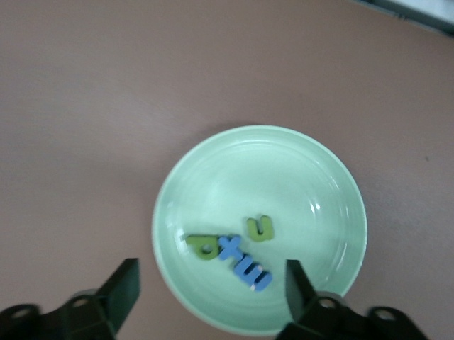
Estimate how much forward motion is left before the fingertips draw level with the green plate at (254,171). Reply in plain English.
To be level with the green plate at (254,171), the gripper must still advance 118 millimeters.
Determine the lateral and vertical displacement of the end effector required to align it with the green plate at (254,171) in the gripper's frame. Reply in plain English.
To line the gripper up with the green plate at (254,171) in its own frame, it should move 35 millimeters to the right and 53 millimeters up.
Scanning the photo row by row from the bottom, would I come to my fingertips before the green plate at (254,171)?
Yes.
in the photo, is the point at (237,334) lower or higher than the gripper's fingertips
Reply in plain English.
In the photo, the point at (237,334) appears lower than the gripper's fingertips.
